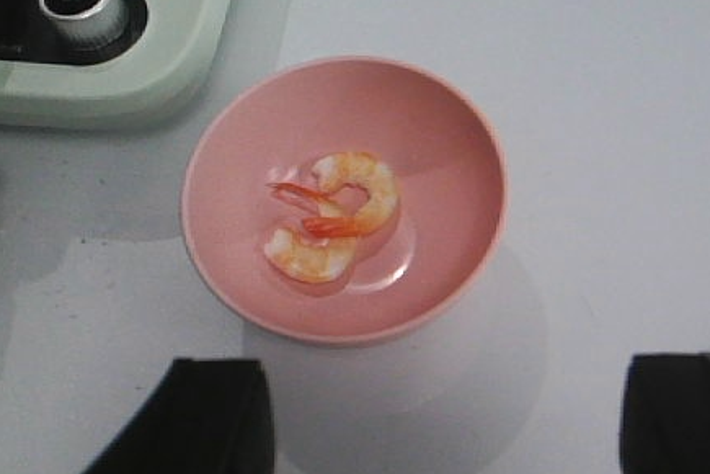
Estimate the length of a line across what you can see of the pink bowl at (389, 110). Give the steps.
Physical size ≈ 13.1 cm
Edge pixels: (181, 201), (505, 201)
Size in the image = 505 - 181 = 324 px
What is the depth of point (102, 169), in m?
0.404
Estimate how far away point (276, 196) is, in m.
0.373
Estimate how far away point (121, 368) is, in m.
0.354
